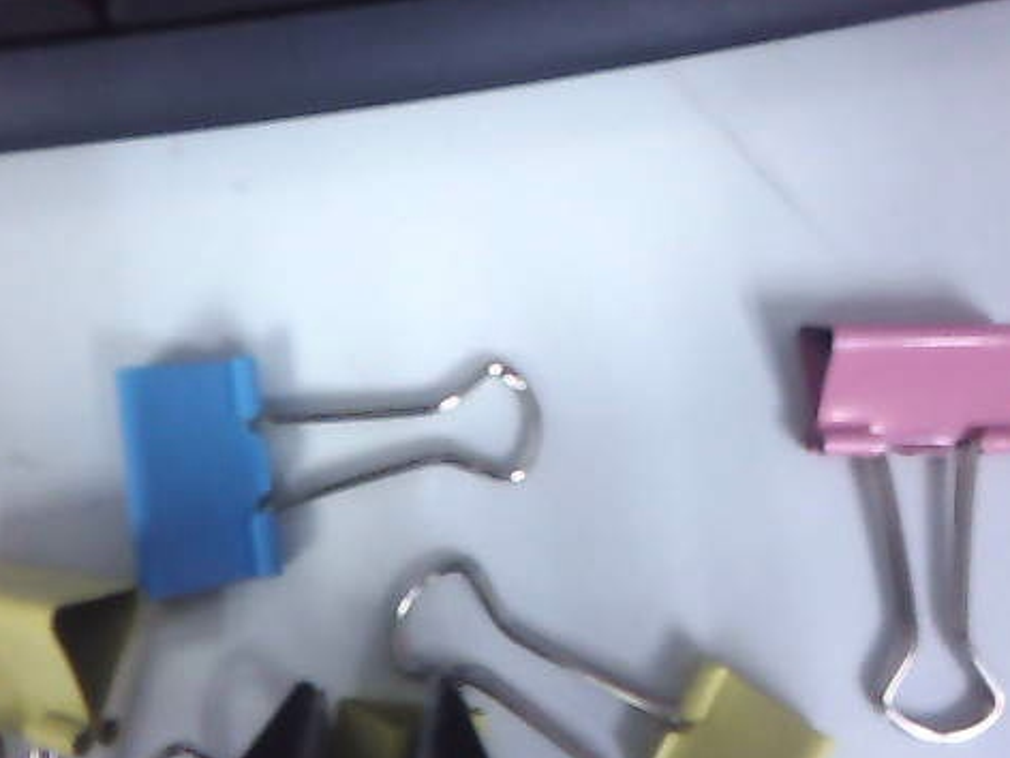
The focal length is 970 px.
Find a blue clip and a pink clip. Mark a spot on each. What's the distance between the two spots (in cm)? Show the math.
Blue clip: pixel (197, 463), depth ≈ 10.9 cm
Pink clip: pixel (897, 388), depth ≈ 11.3 cm
Gap across the image ≈ 8.0 cm
Depth gap = 11.3 − 10.9 = 0.4 cm
Straight-line distance = √(gap across the image² + depth gap²) = √(8.0² + 0.4²) = 8.0 cm
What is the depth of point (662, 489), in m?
0.117
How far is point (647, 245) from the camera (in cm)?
12.2
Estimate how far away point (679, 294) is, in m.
0.121
